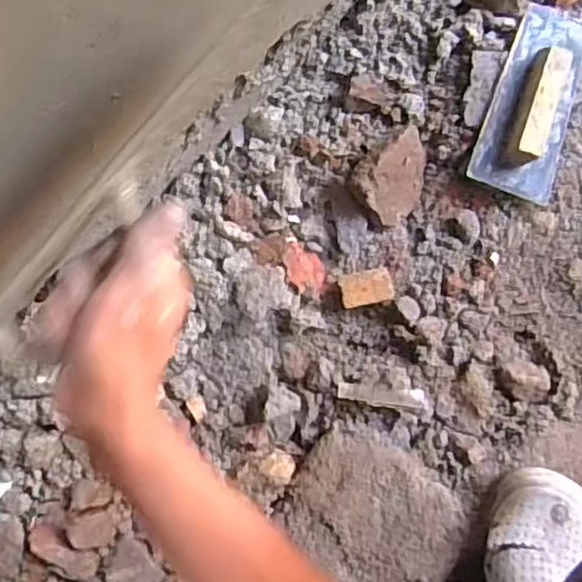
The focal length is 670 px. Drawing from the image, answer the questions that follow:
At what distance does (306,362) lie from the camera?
2.048ft

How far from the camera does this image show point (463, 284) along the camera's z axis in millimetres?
629

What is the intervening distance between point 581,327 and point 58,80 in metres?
0.51

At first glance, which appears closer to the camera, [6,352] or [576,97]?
[6,352]

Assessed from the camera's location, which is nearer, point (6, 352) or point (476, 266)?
point (6, 352)

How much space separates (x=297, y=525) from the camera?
1.990 feet

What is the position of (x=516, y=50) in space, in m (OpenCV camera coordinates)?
(0.217, -0.231, 0.635)

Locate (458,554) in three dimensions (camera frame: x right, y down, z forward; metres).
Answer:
(0.143, 0.223, 0.595)

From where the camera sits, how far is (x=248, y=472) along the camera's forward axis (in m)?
0.61

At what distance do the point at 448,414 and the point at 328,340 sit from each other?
0.411 ft

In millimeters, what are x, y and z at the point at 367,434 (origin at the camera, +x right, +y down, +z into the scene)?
(67, 126, 606)

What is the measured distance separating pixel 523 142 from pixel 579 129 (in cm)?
10.2

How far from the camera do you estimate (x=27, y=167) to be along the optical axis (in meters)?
0.38

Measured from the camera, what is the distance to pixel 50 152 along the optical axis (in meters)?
0.39

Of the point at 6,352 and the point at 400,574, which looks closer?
the point at 6,352

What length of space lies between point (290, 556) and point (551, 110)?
0.46m

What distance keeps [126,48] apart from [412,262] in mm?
361

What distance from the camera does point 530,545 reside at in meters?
0.56

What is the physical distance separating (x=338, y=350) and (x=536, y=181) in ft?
0.80

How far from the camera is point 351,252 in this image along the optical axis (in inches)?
24.68

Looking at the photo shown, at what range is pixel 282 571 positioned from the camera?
34.5 centimetres
